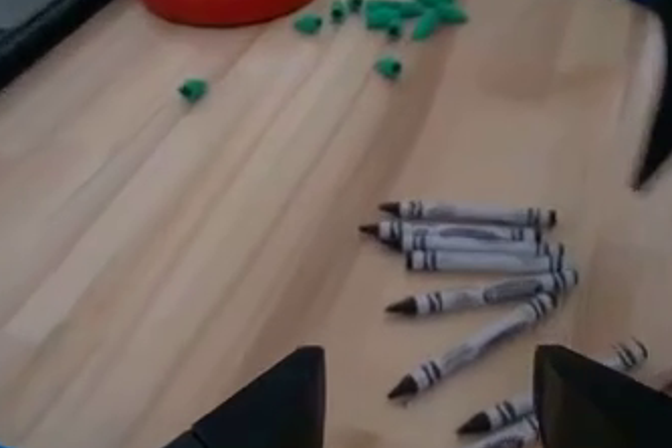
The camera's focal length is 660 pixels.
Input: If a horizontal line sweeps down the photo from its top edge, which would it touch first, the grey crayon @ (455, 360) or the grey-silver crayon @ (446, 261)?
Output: the grey-silver crayon
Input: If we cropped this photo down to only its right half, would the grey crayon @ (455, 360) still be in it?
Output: yes
